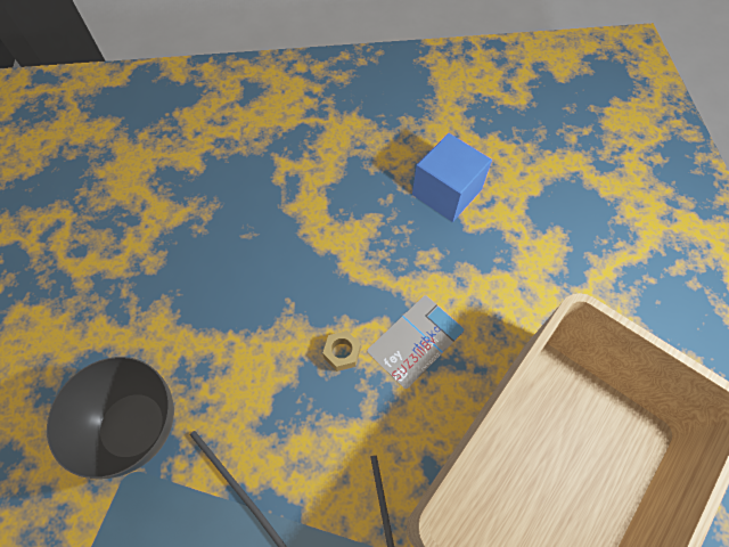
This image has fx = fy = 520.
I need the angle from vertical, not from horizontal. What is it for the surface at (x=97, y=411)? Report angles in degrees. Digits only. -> 43
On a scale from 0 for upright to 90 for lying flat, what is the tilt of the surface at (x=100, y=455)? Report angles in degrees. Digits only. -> 42
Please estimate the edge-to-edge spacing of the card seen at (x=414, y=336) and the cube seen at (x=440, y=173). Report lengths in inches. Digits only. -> 3.7
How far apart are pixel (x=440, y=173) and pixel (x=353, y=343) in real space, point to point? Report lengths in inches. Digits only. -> 7.7
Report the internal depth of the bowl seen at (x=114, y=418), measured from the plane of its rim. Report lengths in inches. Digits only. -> 1.9
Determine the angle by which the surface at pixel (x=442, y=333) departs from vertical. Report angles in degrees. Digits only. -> 90
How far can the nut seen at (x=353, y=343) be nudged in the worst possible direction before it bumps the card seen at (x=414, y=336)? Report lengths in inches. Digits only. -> 0.3
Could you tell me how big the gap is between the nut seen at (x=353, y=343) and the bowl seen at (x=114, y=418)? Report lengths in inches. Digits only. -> 5.4
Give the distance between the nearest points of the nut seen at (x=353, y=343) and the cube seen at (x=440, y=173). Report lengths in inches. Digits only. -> 6.9
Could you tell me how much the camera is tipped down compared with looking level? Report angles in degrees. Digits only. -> 64
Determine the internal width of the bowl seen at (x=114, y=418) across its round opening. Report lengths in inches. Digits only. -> 3.8
